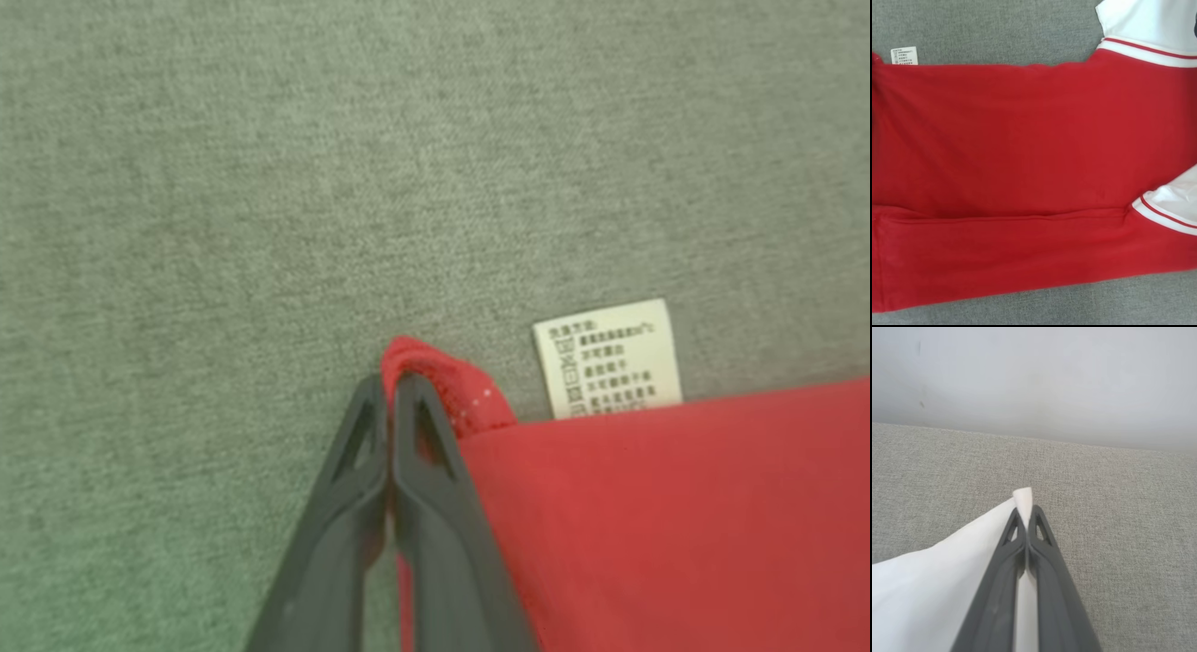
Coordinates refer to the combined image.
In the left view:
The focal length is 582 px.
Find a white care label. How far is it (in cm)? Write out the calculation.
Position in the image: (607, 359)
Edge pixels: (599, 309), (615, 411)
Apparent span = sqrt((615 - 599)**2 + (411 - 309)**2) = 103 px
Physical span ~ 2.0 cm
Depth = focal length * physical span / apparent span = 582 * 2.0 / 103 = 11.3 cm
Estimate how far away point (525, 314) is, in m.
0.11
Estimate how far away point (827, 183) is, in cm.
12.9
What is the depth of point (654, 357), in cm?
11.5
